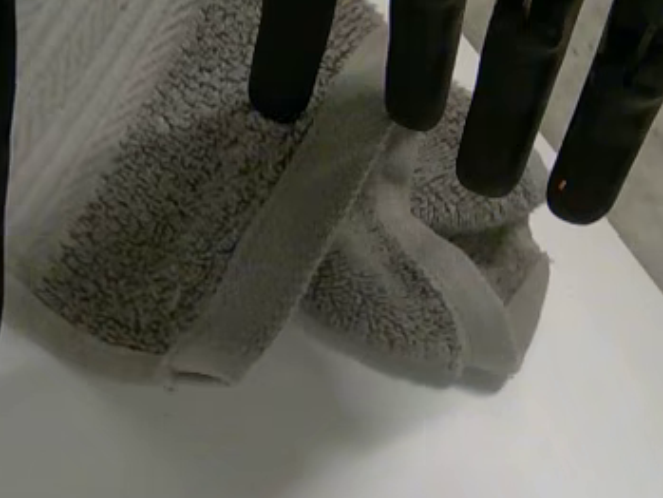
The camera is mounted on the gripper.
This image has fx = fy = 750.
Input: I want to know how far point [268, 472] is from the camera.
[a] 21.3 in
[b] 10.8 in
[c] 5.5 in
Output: [b] 10.8 in
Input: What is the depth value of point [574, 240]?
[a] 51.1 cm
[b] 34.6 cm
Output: [a] 51.1 cm
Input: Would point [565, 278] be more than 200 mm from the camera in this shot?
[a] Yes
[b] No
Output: [a] Yes
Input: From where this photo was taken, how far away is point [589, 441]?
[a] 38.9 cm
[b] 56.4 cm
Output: [a] 38.9 cm
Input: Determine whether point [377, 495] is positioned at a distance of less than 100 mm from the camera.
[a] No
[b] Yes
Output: [a] No
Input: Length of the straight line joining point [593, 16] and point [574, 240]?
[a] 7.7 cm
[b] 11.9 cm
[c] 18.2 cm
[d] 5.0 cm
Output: [c] 18.2 cm
